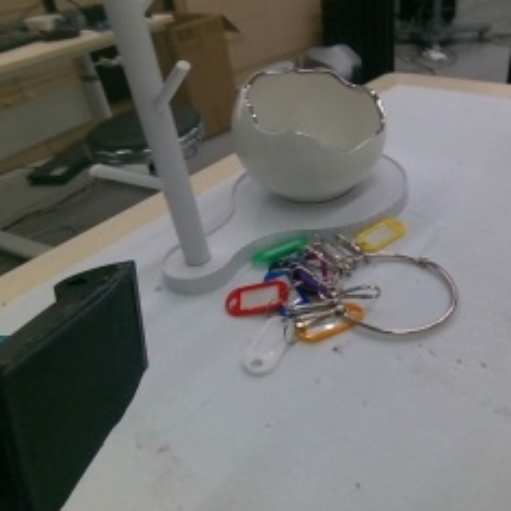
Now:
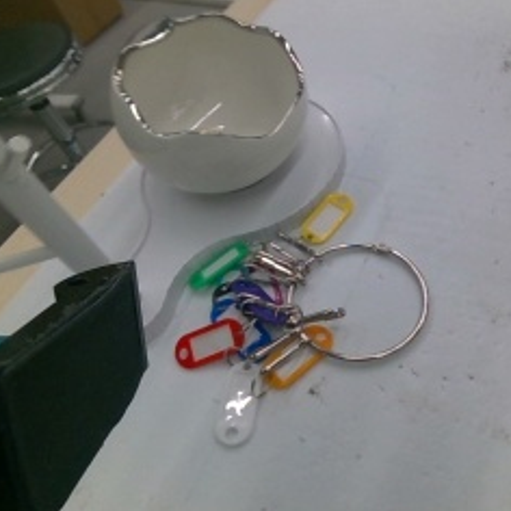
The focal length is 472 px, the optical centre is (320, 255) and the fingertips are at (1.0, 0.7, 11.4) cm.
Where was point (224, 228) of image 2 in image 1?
[292, 224]
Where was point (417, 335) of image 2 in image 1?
[440, 325]
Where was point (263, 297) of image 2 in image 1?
[312, 273]
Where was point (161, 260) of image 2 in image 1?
[233, 236]
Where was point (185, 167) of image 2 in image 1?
[276, 167]
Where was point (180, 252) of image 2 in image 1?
[251, 233]
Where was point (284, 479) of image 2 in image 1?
[294, 407]
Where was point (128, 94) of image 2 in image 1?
[251, 101]
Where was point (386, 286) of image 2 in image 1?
[421, 288]
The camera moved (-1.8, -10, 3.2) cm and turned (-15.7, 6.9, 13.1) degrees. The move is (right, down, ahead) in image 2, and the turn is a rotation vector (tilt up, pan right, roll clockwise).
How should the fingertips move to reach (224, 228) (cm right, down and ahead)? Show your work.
In image 1: (292, 224)
Lens distortion: small
With the camera's turn undone = (292, 224) rotated by (15.7, -6.9, -13.1) degrees = (209, 102)
Disparity in y = 102 - 228 = -126 px
Pixels from centre = 102 - 255 = -153 px
Depth = (focal length * move down - pixels from centre * move ahead) / disparity = (472 * (-10) - (-153) * 3.2) / (-126) = (-4720 - (-489.6)) / (-126) = -4230.4 / (-126) = 33.6 cm
Right of the camera = (x - centre x) * depth / focal length = (224 - 320) * 33.6 / 472 = -6.8 cm
Down from the camera = (y - centre y) * depth / focal length = (228 - 255) * 33.6 / 472 = -1.9 cm
Offset = (right, down, depth) - fingertips = (-6.8, -1.9, 33.6) - (1.0, 0.7, 11.4) = (-7.8, -2.6, 22.2) cm
Between the fingers? no
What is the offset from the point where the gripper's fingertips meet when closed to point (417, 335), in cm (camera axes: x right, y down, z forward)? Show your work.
In image 1: (440, 325)
Lens distortion: small
With the camera's turn undone = (440, 325) rotated by (15.7, -6.9, -13.1) degrees = (379, 174)
Disparity in y = 174 - 335 = -161 px
Pixels from centre = 174 - 255 = -81 px
Depth = (focal length * move down - pixels from centre * move ahead) / disparity = (472 * (-10) - (-81) * 3.2) / (-161) = (-4720 - (-259.2)) / (-161) = -4460.8 / (-161) = 27.7 cm
Right of the camera = (x - centre x) * depth / focal length = (417 - 320) * 27.7 / 472 = 5.7 cm
Down from the camera = (y - centre y) * depth / focal length = (335 - 255) * 27.7 / 472 = 4.7 cm
Offset = (right, down, depth) - fingertips = (5.7, 4.7, 27.7) - (1.0, 0.7, 11.4) = (4.7, 4.0, 16.3) cm
Between the fingers? no
